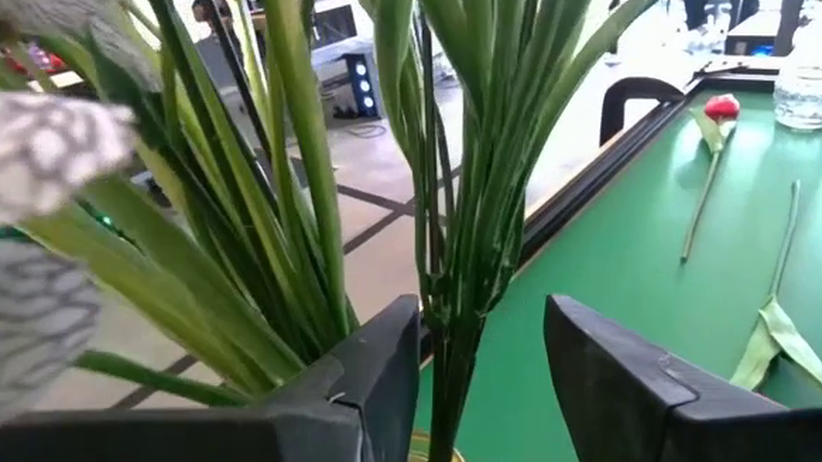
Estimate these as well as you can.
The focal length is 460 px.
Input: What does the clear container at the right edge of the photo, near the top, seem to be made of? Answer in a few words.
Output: Clear plastic or glass
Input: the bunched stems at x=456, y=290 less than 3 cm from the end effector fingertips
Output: yes
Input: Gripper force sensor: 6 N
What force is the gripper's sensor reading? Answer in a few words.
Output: 6 N
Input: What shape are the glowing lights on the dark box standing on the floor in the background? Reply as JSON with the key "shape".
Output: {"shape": "round"}
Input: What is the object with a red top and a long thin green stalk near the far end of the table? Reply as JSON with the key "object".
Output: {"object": "flower"}
